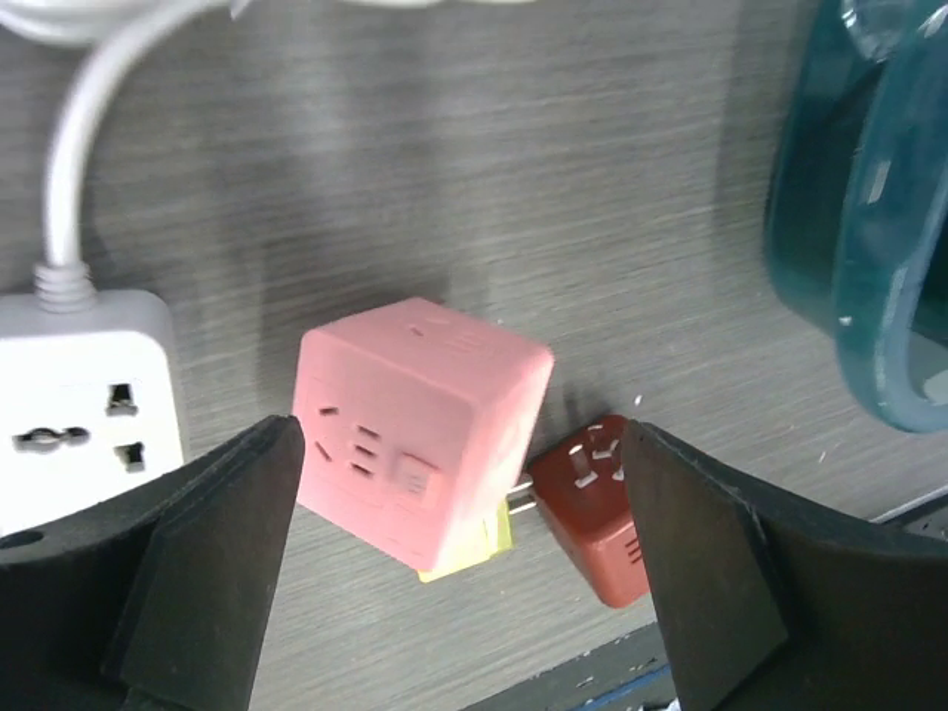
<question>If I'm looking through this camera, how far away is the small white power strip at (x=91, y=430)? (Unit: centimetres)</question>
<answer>roughly 16.2 centimeters</answer>
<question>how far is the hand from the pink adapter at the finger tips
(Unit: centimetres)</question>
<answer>roughly 1.6 centimeters</answer>
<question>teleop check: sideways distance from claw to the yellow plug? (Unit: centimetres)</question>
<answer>1.1 centimeters right</answer>
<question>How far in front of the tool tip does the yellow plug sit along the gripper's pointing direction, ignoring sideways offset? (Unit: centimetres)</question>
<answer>roughly 1.9 centimeters</answer>
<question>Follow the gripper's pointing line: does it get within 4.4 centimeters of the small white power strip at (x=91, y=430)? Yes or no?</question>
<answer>no</answer>
